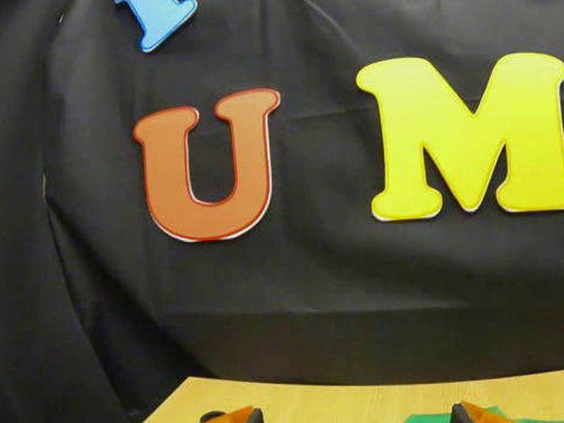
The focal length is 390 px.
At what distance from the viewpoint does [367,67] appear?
570mm

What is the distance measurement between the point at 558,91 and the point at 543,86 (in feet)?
0.089

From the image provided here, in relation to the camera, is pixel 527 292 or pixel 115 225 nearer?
pixel 527 292

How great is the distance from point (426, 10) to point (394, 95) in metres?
0.193

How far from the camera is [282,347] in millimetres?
625

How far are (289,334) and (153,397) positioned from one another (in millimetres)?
417

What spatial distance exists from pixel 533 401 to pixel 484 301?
0.678 feet

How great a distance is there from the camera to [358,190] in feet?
1.909

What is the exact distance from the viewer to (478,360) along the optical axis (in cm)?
51.6

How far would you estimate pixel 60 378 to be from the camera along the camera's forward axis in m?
0.648

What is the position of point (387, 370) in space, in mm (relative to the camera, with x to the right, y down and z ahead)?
(171, 304, 567)

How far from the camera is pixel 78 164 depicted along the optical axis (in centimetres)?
71.6

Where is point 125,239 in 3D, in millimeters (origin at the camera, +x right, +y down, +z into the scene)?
(-317, 53, 716)

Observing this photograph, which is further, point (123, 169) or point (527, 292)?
point (123, 169)

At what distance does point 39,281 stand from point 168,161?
39.5cm

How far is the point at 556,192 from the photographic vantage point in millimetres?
463

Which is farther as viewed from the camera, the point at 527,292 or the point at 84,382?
the point at 84,382

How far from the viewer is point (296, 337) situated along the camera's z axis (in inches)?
24.20

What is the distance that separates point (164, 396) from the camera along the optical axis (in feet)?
2.402

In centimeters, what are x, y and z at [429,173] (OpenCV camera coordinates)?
(22.1, -7.1, 54.1)

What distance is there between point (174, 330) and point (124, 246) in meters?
0.212
